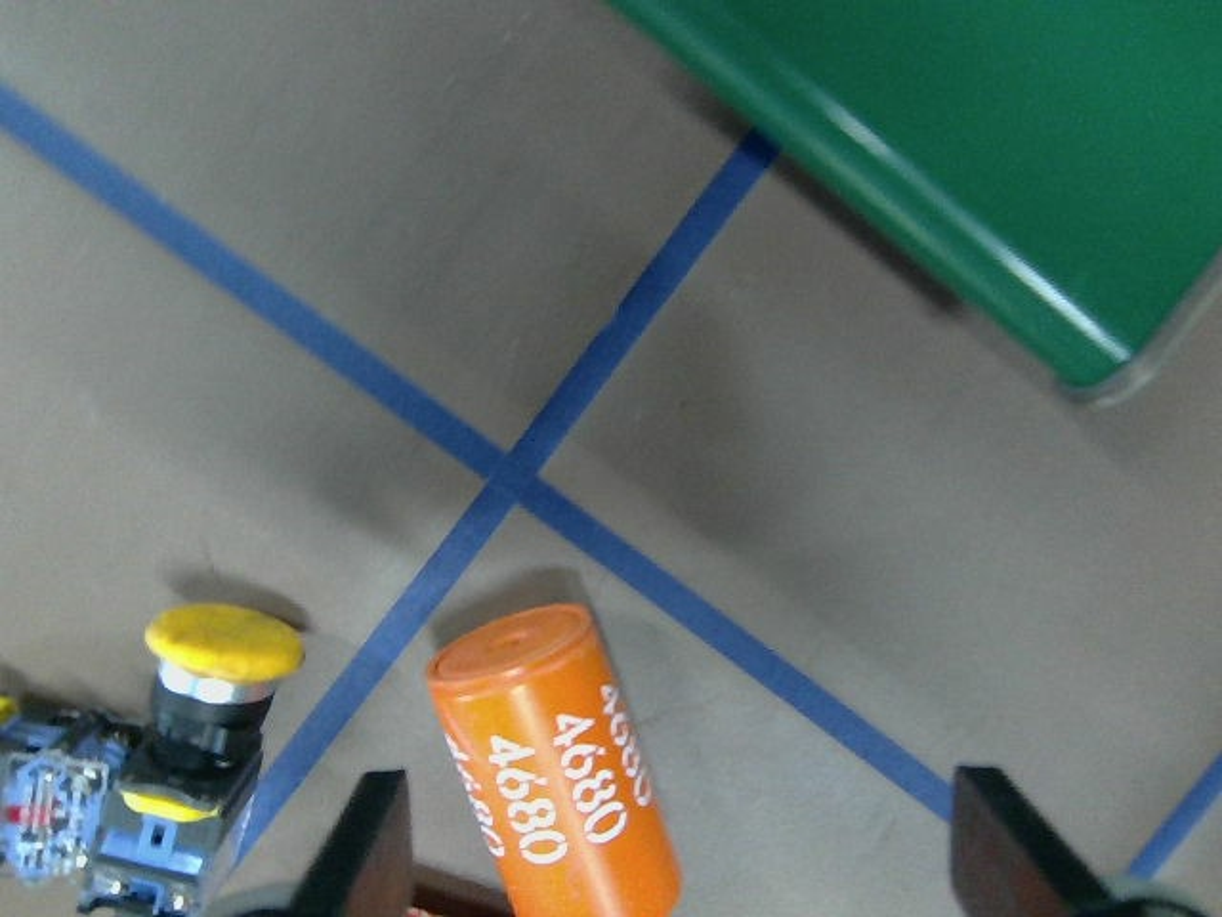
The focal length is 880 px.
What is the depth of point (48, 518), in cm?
23.7
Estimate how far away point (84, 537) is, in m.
0.24
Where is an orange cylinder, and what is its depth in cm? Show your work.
Position in the image: (554, 767)
Edge pixels: (472, 804), (639, 748)
Span in pixels = sqrt((639 - 472)**2 + (804 - 748)**2) = 176 px
Actual span ~ 4.4 cm
Depth = focal length * actual span / span in pixels = 880 * 4.4 / 176 = 22.0 cm
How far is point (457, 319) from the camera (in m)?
0.24
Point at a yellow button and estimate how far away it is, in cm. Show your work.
Position in the image: (210, 667)
Edge pixels: (148, 626), (302, 660)
Span in pixels = sqrt((302 - 148)**2 + (660 - 626)**2) = 158 px
Actual span ~ 3.7 cm
Depth = focal length * actual span / span in pixels = 880 * 3.7 / 158 = 20.6 cm
